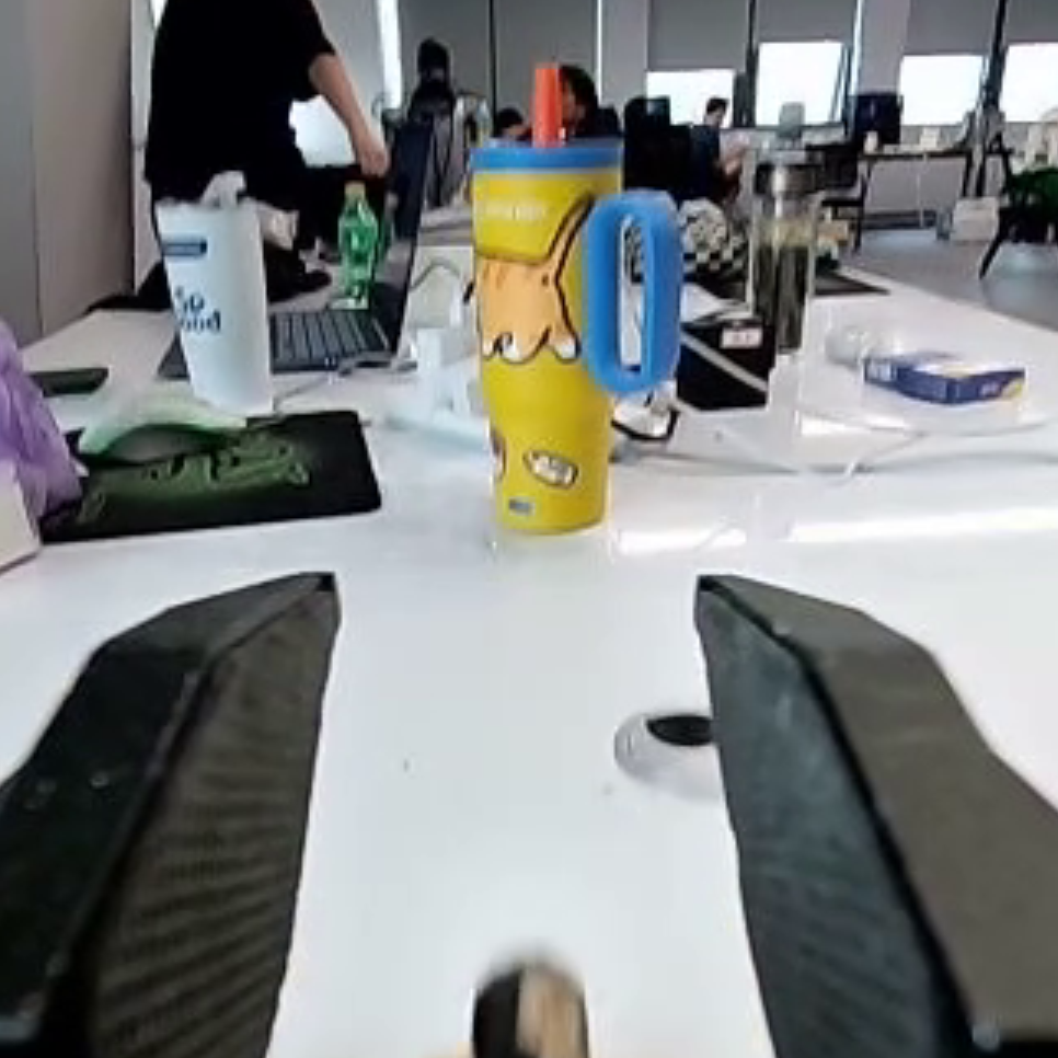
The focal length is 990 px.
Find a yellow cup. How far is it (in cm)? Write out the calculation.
Position in the image: (553, 218)
Edge pixels: (573, 146), (587, 527)
Size in the image = √((587 - 573)² + (527 - 146)²) = 381 px
Real size ≈ 20.9 cm
Distance = focal length × real size / size in the image = 990 × 20.9 / 381 = 54.3 cm
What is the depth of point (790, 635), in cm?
7.7
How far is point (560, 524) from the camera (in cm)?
57.9
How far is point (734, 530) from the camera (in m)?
0.572
